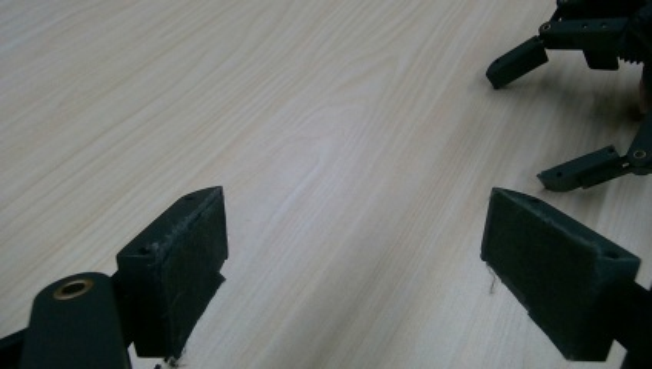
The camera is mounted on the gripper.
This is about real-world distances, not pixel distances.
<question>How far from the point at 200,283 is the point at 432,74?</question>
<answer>0.257 metres</answer>
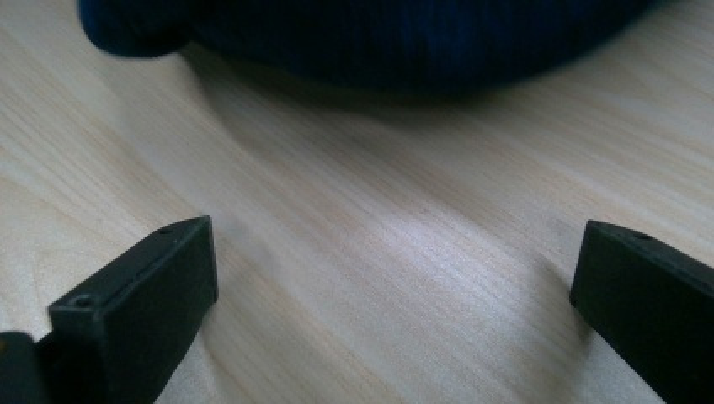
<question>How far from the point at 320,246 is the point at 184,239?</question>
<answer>0.040 metres</answer>
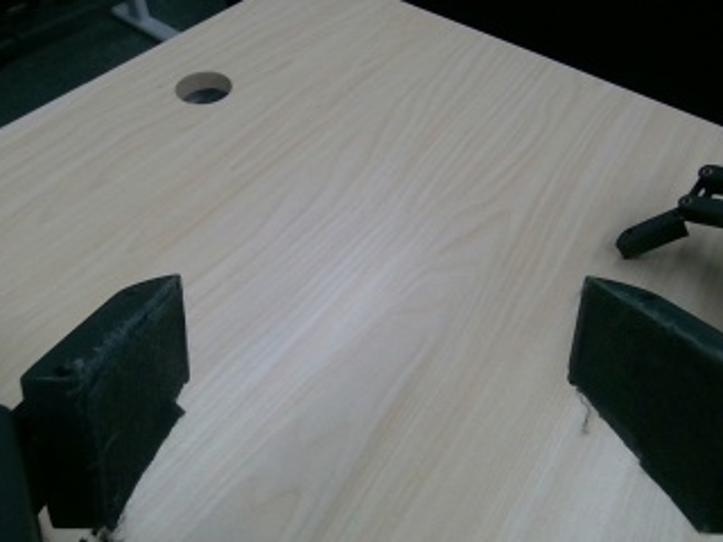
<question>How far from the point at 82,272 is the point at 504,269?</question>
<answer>0.276 metres</answer>
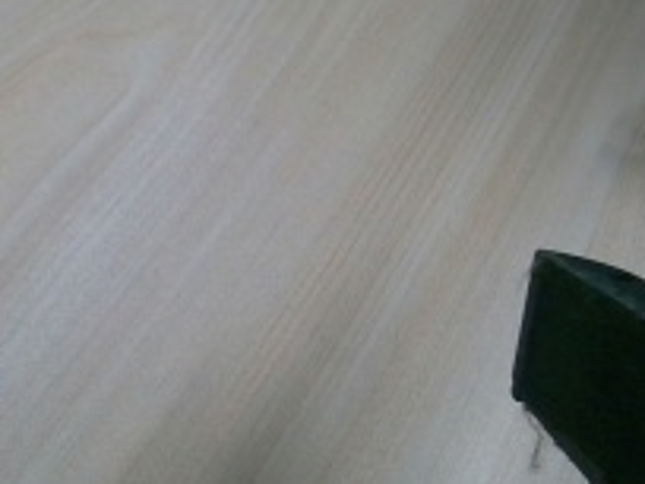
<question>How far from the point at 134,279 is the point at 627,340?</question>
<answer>0.106 metres</answer>
